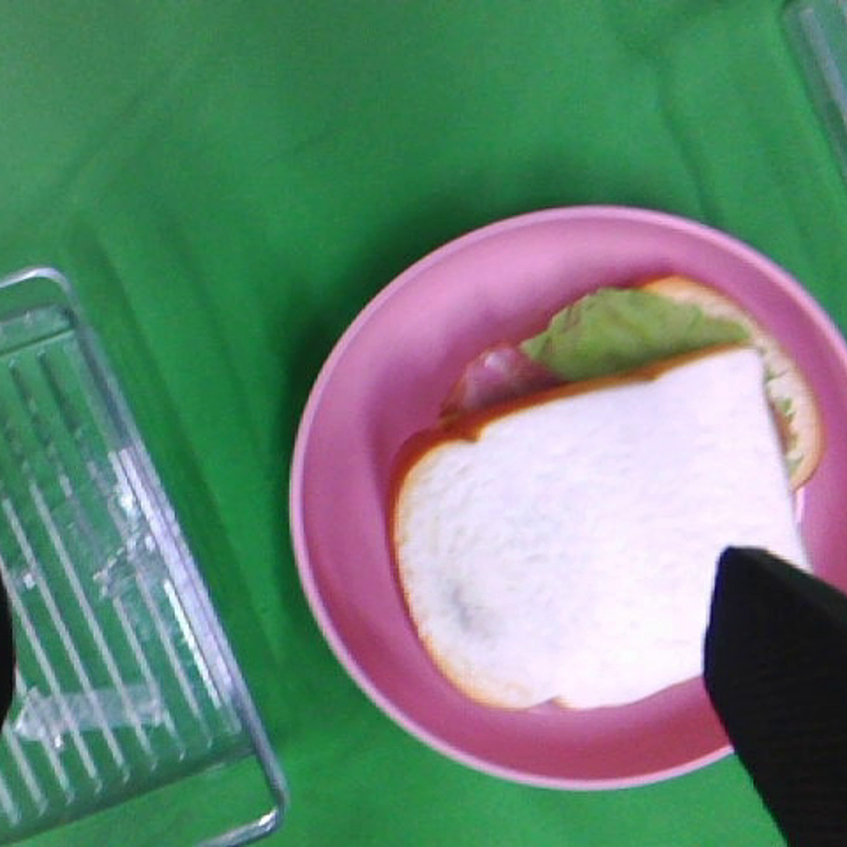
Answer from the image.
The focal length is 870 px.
Query: What lateral correction lines the TCP up with the round pink plate located at [493, 286]?
(A) 5.2 cm to the left
(B) 5.2 cm to the right
Result: (B)
Query: Relative to the hand, does the bread slice located at [567, 519] fall on the left or right?
(A) left
(B) right
Result: (B)
Query: Does the TCP fall short of the round pink plate located at [493, 286] after 30 cm along its heading?
(A) No
(B) Yes
Result: (A)
Query: Along the gripper's forward direction, how far do the fingertips have left to the bread slice located at [567, 519]?
(A) 30.3 cm
(B) 14.9 cm
Result: (B)
